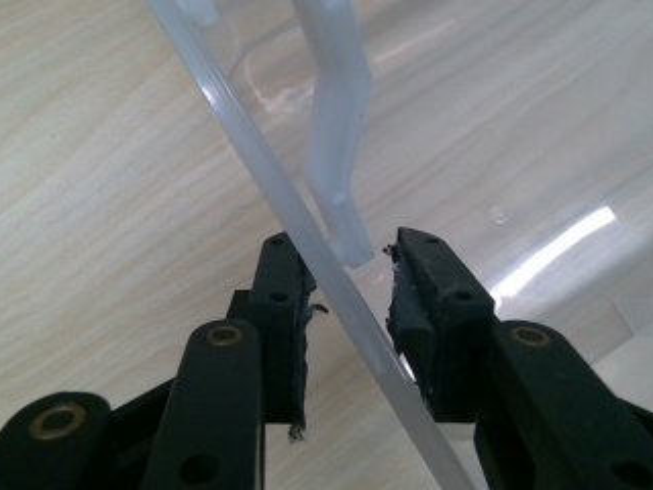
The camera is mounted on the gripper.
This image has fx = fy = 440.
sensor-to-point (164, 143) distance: 7 in
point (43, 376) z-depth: 6 in
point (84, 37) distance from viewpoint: 7 in
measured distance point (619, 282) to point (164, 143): 7 in
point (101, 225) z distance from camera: 7 in
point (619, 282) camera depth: 7 in
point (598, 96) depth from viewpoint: 7 in
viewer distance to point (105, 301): 6 in
